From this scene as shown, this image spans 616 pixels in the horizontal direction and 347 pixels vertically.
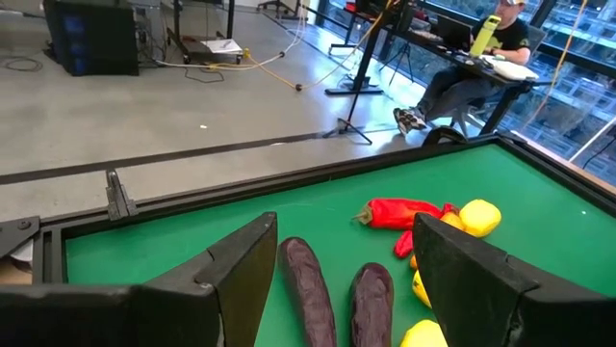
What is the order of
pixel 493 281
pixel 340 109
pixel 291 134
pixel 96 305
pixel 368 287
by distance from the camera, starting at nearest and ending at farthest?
pixel 96 305 → pixel 493 281 → pixel 368 287 → pixel 291 134 → pixel 340 109

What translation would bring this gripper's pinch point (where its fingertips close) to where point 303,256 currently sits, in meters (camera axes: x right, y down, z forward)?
(-0.017, 0.059, 0.192)

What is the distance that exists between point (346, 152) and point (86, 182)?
1.45m

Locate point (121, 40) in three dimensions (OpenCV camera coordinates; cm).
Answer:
(-135.3, -96.7, 220.7)

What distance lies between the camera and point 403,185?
50.3 centimetres

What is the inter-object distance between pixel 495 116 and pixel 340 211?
80.58 inches

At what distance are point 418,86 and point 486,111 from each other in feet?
3.18

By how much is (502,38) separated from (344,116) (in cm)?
118.4

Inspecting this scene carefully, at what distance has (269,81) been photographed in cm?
271.5

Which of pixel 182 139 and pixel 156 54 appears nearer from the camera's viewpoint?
pixel 182 139

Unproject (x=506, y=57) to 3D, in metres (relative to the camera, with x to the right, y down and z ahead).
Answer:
(1.279, -0.776, 2.015)

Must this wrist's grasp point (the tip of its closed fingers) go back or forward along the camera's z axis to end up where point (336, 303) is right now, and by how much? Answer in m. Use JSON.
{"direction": "forward", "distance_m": 0.202}

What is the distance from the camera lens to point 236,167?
1.74 meters

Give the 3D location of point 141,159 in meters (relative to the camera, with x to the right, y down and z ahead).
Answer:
(-0.893, -0.089, 1.637)

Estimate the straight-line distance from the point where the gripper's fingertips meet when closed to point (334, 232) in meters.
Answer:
0.28

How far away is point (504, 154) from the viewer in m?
0.69

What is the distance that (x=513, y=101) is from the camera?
1935 millimetres

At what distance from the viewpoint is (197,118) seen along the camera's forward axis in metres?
2.05

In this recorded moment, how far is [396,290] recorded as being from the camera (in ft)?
1.10

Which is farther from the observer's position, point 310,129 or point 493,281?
point 310,129

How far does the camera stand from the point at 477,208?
424 mm

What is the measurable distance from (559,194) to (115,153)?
1834 millimetres

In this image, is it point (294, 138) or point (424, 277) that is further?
point (294, 138)

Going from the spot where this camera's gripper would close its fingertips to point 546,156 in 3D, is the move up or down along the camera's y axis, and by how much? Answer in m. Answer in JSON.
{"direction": "up", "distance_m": 0.064}

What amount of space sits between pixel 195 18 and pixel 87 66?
1.40 metres

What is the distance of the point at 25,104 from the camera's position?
70.80 inches

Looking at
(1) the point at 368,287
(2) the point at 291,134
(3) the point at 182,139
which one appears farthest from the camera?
(2) the point at 291,134
